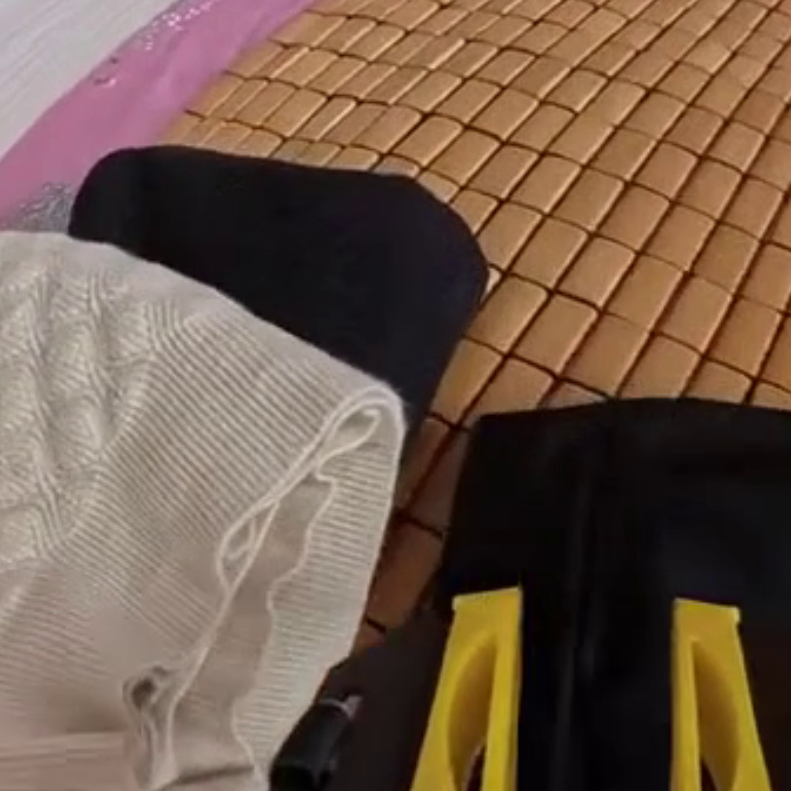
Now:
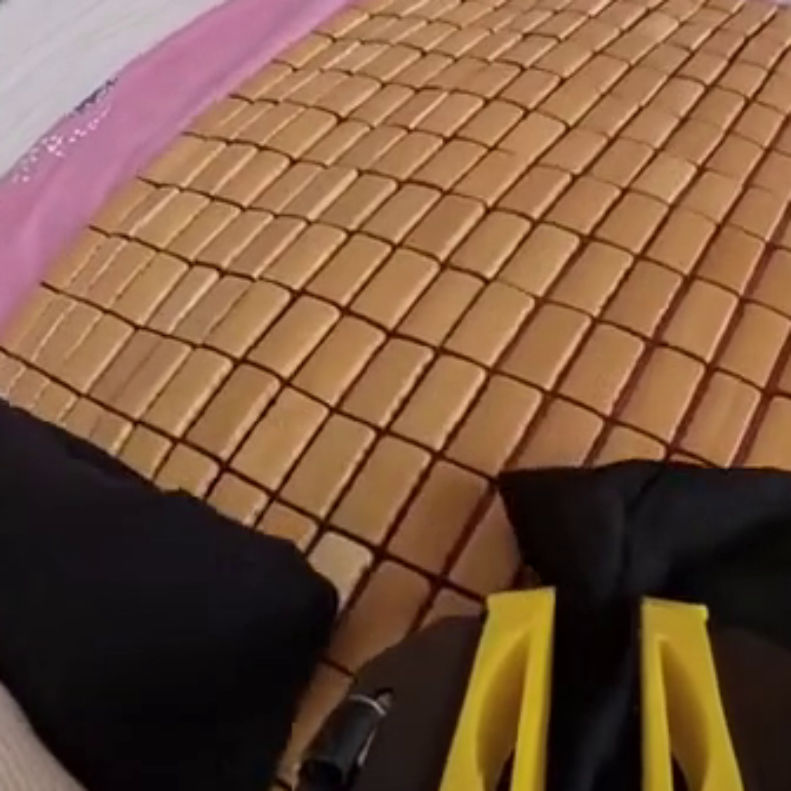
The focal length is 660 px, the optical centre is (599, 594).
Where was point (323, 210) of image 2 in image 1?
[437, 68]
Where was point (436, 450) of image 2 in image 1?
[543, 219]
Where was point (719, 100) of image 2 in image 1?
[745, 9]
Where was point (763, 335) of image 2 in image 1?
[781, 165]
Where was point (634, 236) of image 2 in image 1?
[683, 96]
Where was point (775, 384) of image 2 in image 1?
[790, 196]
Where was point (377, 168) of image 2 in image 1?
[478, 39]
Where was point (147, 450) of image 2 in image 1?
hidden
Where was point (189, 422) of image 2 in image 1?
hidden
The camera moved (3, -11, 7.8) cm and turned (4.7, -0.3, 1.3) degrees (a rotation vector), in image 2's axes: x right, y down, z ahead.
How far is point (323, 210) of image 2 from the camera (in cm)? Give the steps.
Same point in image 1: (437, 68)
Lens distortion: too large to triangulate
Depth by eye ≈ 28.3 cm
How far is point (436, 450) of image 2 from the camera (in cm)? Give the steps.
Same point in image 1: (543, 219)
Lens distortion: too large to triangulate
Depth by eye ≈ 24.1 cm
